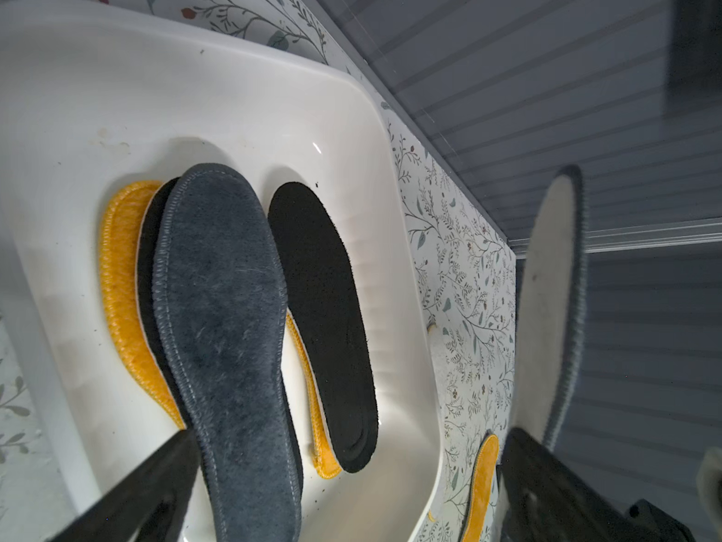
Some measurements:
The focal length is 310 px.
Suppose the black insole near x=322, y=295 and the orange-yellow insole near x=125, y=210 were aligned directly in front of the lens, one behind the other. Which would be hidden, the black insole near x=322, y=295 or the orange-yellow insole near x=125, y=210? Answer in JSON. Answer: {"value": "the black insole"}
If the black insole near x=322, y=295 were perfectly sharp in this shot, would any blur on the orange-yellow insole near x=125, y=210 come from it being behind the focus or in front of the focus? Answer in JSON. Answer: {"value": "in front of the focus"}
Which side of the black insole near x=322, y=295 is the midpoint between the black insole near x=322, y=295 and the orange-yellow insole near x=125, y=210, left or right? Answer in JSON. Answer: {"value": "left"}
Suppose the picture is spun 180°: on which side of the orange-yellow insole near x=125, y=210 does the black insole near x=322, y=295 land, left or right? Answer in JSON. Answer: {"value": "left"}
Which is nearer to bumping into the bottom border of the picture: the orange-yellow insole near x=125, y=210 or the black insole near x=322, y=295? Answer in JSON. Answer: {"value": "the black insole"}
